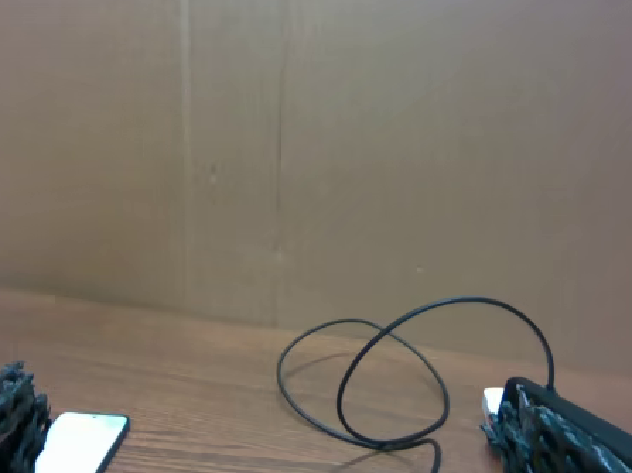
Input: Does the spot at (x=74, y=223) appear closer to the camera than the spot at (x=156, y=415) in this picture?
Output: no
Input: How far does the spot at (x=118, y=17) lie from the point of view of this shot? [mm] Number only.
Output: 618
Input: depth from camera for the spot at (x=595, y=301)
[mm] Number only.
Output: 595
